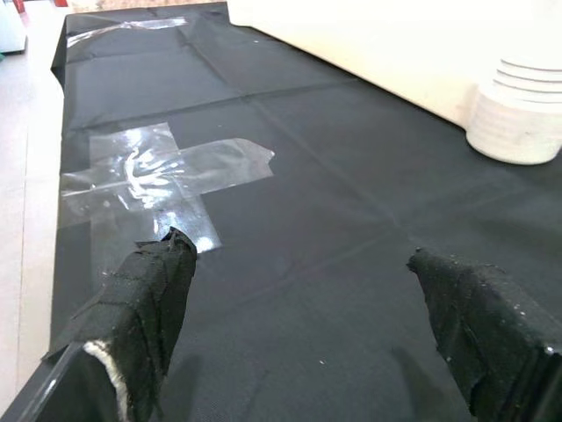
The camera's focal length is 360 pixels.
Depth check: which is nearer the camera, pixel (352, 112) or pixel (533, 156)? Pixel (533, 156)
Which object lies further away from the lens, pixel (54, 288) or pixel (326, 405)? Pixel (54, 288)
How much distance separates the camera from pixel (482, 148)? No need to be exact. Around 307 mm
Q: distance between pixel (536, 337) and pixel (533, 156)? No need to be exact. Around 288 mm
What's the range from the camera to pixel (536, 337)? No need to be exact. Around 61 mm
